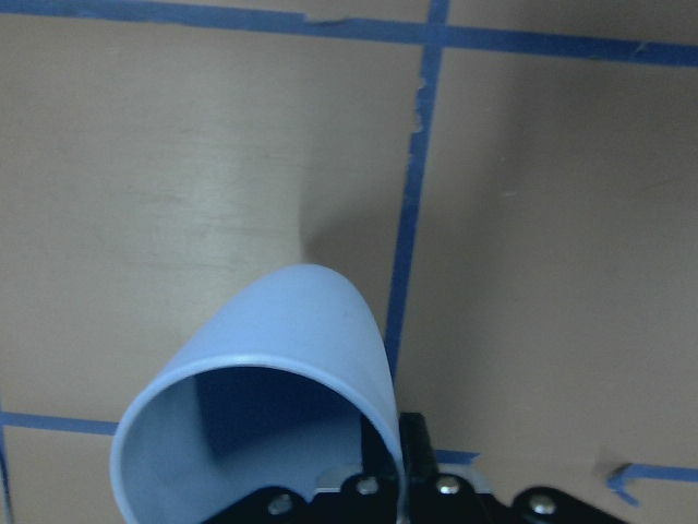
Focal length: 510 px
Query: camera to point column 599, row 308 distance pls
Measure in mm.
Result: 288 mm.
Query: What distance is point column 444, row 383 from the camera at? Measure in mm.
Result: 303 mm.
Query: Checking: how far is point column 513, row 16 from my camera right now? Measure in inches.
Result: 9.7 in.
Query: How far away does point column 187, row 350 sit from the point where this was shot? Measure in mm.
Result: 137 mm.
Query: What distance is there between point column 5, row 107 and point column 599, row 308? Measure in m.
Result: 0.338 m.
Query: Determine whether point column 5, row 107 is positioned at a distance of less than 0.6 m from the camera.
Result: Yes.
